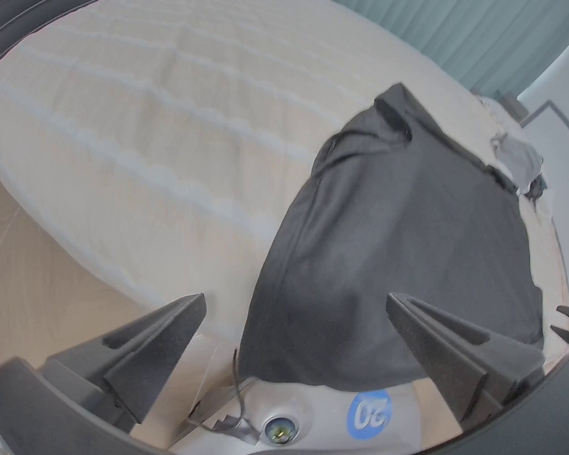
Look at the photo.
<question>Report the point-to-point distance between pixel (352, 271) and pixel (308, 308). (Unit: cm) Just the number.</question>
<answer>4.3</answer>
<question>Does pixel (201, 299) appear deeper in the image than pixel (308, 308)?</question>
<answer>no</answer>
<question>Could you estimate how far pixel (443, 219) is from the camera? (Unit: cm) Just the number.</question>
<answer>19.5</answer>
<question>Give me the depth of pixel (430, 143). (Unit: cm) Just the number.</question>
<answer>25.1</answer>
<question>depth of pixel (352, 271)
(Unit: cm) Just the number.</question>
<answer>14.2</answer>
<question>What's the distance from my viewpoint to pixel (223, 119)? (Unit: cm) Just the number.</question>
<answer>15.9</answer>
<question>camera to pixel (364, 271) distance pls
(Unit: cm) Just the number.</question>
<answer>14.5</answer>
